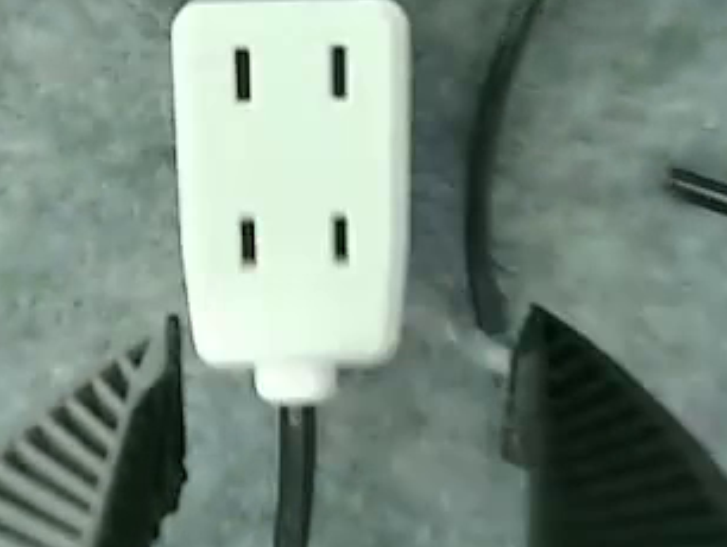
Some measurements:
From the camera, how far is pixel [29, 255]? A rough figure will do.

16 cm.

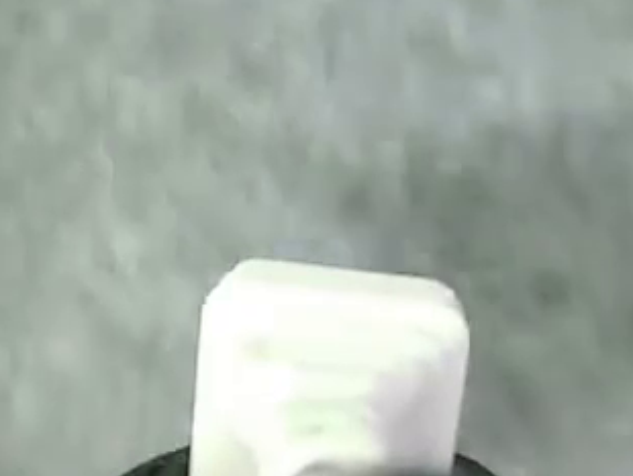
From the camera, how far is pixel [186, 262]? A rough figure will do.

15 cm.

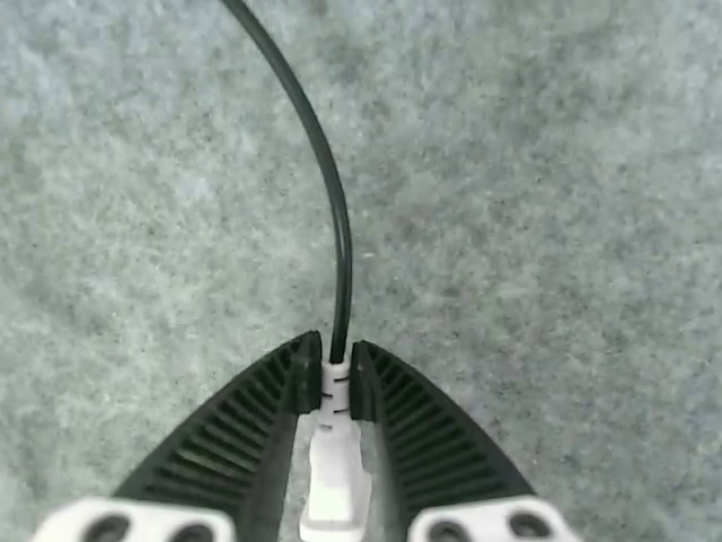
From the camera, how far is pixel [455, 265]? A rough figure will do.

13 cm.

